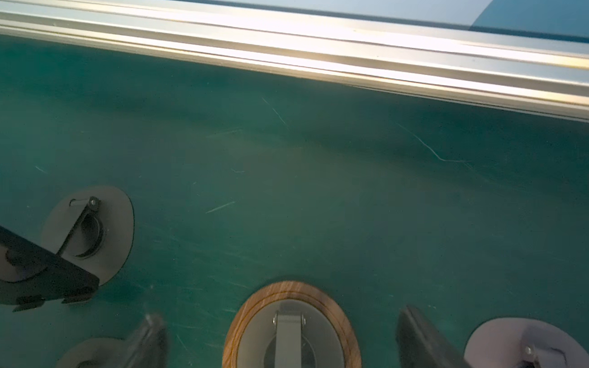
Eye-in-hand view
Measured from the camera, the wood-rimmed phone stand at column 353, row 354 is 21.3 cm away.
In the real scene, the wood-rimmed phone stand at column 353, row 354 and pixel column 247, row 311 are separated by 7.6 cm, point to point.
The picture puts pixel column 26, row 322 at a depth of 23.4 cm.
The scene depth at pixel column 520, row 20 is 20.9 cm.
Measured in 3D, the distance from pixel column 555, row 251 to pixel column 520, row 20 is 15.5 cm.
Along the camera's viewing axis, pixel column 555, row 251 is 23.8 cm out.
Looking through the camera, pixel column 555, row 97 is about 19.5 cm away.
